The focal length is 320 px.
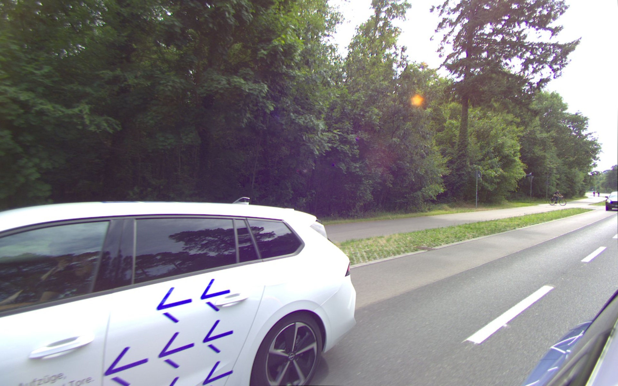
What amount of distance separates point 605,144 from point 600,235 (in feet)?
201

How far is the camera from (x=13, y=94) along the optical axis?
7.62 meters

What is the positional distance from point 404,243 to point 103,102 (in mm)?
8972

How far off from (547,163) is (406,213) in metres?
36.8

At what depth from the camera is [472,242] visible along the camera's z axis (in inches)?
382

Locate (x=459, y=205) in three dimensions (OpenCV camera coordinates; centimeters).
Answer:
(1306, 133, 2704)

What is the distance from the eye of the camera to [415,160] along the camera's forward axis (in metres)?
18.9

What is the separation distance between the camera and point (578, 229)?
516 inches

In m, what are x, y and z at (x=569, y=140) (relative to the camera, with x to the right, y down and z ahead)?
(47.12, -8.44, 56.82)

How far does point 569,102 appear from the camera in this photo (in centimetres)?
5729

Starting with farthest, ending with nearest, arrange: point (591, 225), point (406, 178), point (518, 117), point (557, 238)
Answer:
point (518, 117) > point (406, 178) > point (591, 225) > point (557, 238)

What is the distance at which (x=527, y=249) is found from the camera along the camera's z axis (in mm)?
8463

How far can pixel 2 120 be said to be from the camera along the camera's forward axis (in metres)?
8.79

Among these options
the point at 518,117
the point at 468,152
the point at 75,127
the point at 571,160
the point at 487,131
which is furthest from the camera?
the point at 571,160

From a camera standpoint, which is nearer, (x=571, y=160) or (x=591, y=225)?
(x=591, y=225)

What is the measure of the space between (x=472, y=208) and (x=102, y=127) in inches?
918

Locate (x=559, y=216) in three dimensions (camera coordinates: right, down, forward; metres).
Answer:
(15.44, 1.61, 19.39)

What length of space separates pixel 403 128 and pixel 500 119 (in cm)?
2472

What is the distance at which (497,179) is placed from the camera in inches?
1153

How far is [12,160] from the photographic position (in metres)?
9.03

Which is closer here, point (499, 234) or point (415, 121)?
point (499, 234)

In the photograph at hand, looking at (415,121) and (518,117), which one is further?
(518,117)

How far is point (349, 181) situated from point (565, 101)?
64.9 m
